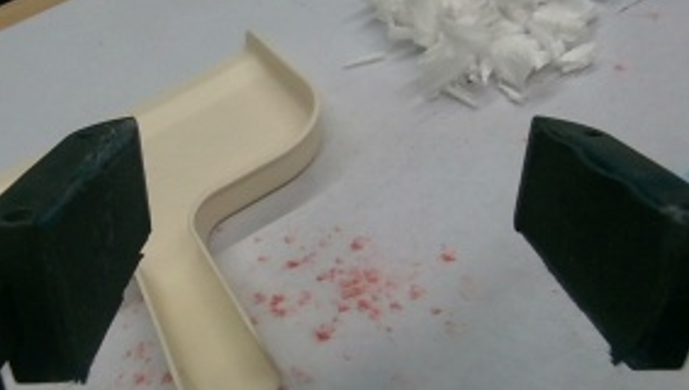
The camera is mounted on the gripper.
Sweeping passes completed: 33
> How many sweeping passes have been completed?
33 sweeping passes have been completed.
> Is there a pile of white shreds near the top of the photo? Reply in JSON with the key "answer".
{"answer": "yes"}
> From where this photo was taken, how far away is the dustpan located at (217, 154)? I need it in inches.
9 inches
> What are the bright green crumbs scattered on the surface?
The crumbs are red, not green.
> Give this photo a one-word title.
Cleanup
